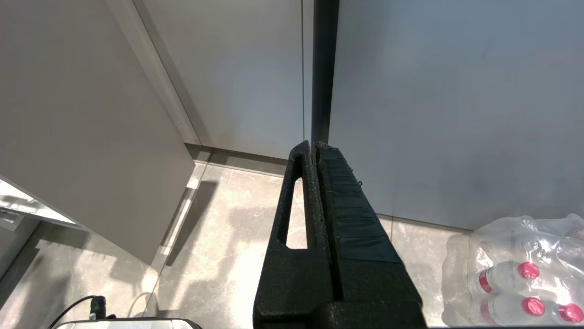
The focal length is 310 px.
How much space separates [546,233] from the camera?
585 millimetres

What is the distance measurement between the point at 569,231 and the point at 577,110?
301 mm

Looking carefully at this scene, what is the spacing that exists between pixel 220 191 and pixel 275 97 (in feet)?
1.23

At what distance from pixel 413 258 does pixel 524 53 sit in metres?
0.58

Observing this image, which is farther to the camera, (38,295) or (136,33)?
(38,295)

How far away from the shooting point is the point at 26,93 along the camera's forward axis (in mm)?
380

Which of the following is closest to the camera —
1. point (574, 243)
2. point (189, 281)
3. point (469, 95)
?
point (469, 95)

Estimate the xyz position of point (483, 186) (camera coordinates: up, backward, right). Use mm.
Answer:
(-43, -606, 377)

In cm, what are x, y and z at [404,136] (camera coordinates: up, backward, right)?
(4.9, -54.4, 19.8)

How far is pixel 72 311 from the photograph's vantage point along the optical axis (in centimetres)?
79.2

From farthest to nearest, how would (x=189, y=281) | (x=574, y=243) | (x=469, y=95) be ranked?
1. (x=189, y=281)
2. (x=574, y=243)
3. (x=469, y=95)

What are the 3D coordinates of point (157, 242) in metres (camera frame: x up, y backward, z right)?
(-0.188, -0.741, -0.325)

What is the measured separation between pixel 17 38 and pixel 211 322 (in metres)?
0.69

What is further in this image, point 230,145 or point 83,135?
point 230,145

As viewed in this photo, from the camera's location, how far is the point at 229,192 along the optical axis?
898 mm

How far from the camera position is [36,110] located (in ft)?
1.30

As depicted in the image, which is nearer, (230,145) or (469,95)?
(469,95)

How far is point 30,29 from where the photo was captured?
371 millimetres

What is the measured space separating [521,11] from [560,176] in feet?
1.12

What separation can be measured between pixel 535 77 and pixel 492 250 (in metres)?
0.47

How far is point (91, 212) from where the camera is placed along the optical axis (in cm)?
52.0

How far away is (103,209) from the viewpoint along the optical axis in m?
0.55

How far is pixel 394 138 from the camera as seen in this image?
557 mm
